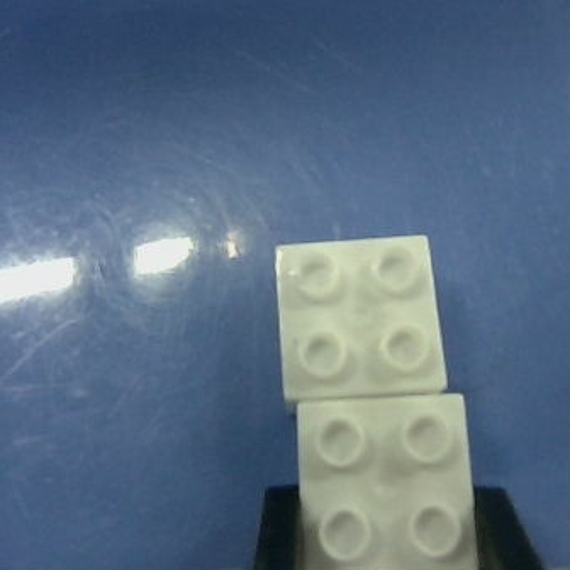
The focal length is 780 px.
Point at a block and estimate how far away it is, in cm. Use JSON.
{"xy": [382, 463], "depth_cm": 14.3}
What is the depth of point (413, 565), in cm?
13.7
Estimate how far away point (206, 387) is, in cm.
16.9
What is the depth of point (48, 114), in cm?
19.1
